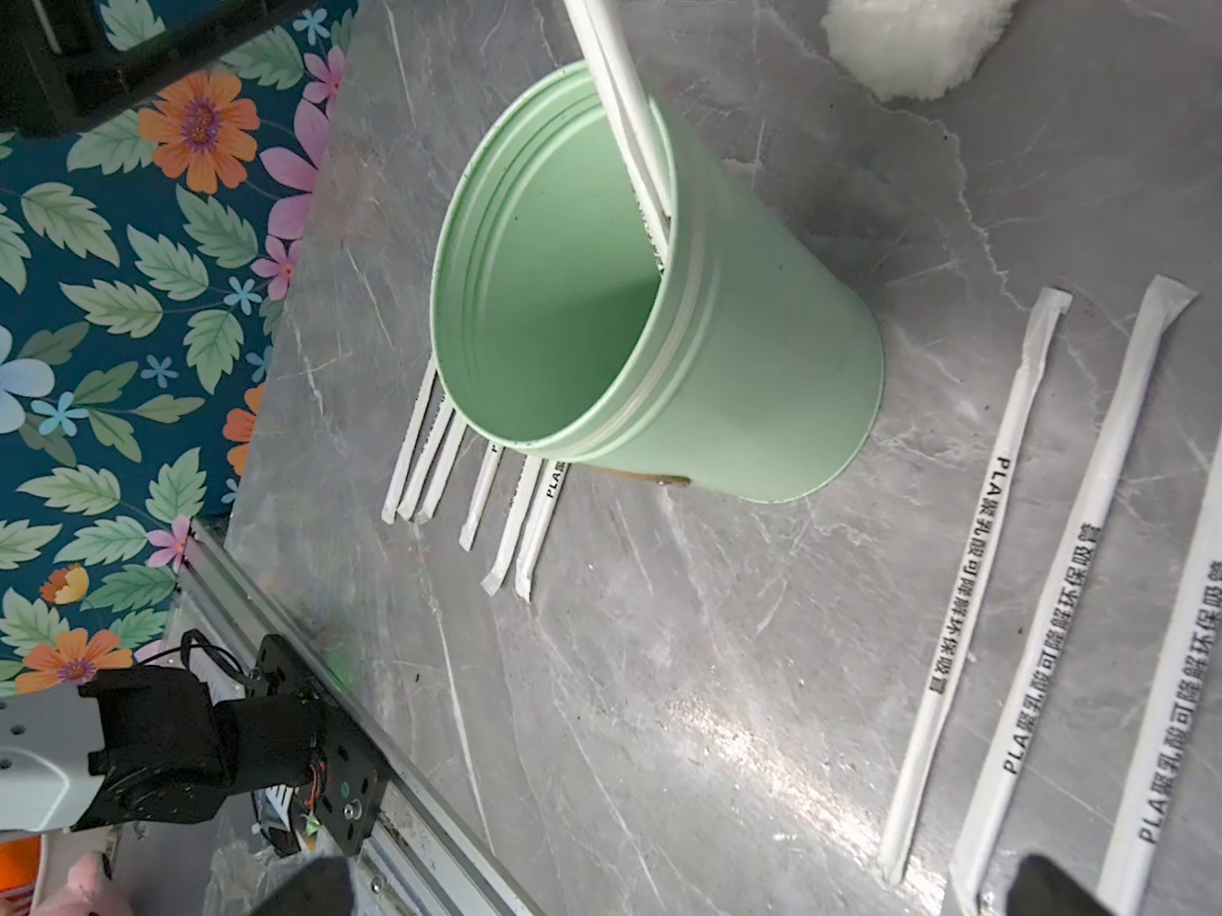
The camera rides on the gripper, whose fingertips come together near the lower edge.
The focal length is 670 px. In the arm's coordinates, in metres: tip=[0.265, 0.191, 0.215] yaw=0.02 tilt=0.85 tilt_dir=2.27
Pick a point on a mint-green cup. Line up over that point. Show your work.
Mint-green cup: at (767, 377)
Spot straight below the gripper: (968, 732)
Offset right in the picture ≈ -0.034 m
Offset up in the picture ≈ 0.111 m
Picture right, in the arm's axes = (cos(yaw), sin(yaw)) = (cos(0.02), sin(0.02)) = (1.000, 0.020)
Picture up, in the arm's axes = (-sin(yaw), cos(yaw)) = (-0.020, 1.000)
Move = offset right · picture right + offset up · picture up = -0.034 · (1.000, 0.020) + 0.111 · (-0.020, 1.000) = (-0.036, 0.110) m
New position = tip + move = (0.265, 0.191) + (-0.036, 0.110) = (0.229, 0.301) m
Distance to move = √((-0.036)² + 0.110²) = 0.116 m
Lined up already (within 0.02 m)? 0.116 ≥ 0.02, so no
